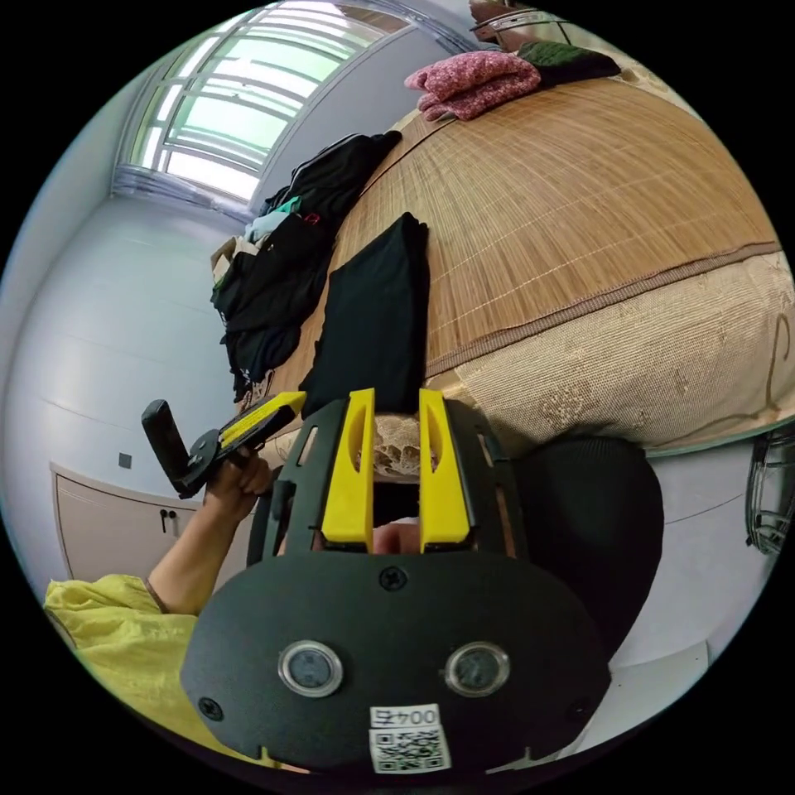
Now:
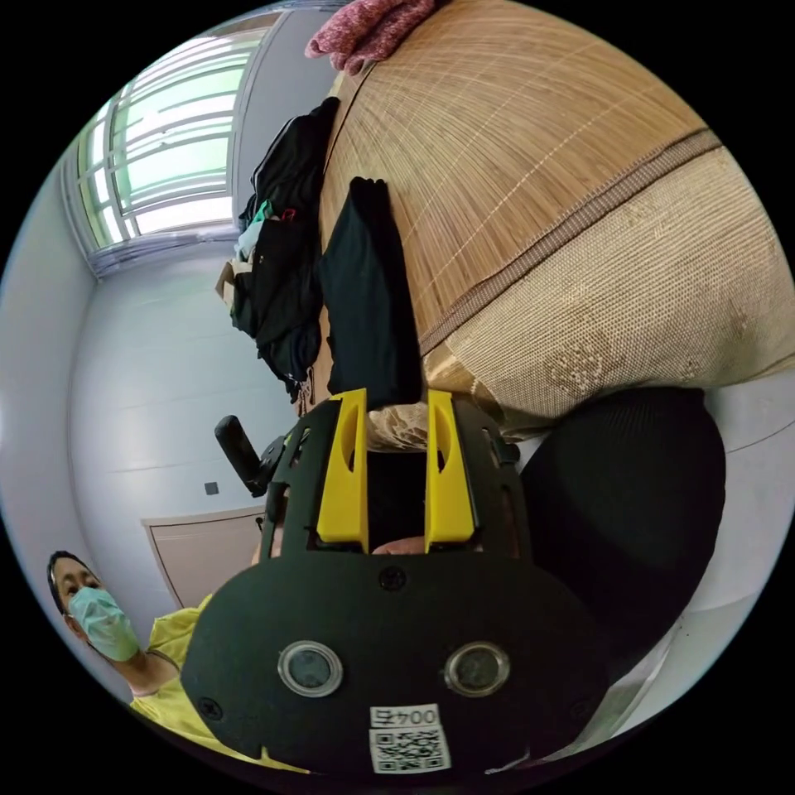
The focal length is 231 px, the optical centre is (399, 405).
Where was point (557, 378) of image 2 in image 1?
[546, 412]
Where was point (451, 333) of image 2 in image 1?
[463, 363]
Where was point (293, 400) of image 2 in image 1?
[237, 399]
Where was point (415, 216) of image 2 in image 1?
[451, 264]
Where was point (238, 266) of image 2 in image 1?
[244, 245]
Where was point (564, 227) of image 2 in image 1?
[576, 308]
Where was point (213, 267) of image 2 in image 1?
[211, 238]
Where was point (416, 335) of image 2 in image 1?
[425, 359]
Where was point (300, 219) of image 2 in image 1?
[321, 227]
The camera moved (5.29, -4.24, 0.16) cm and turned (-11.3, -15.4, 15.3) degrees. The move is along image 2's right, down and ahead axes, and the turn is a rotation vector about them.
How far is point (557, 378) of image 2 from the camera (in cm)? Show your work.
Match in image 1: (546, 412)
Lens distortion: too large to triangulate
Depth: about 11.5 cm
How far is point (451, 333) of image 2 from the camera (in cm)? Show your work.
Match in image 1: (463, 363)
Lens distortion: small
Corrected for the turn = (463, 363) rotated by (11.3, 15.4, -15.3) degrees = (520, 277)
Shift in x = 520 - 451 = 69 px
Pixels from centre = 520 - 399 = 121 px
Depth = (focal length * move right - pixels from centre * move ahead) / shift = (231 * 5.29 - 121 * 0.16) / 69 = (1221.99 - 19.36) / 69 = 1202.63 / 69 = 17.4 cm
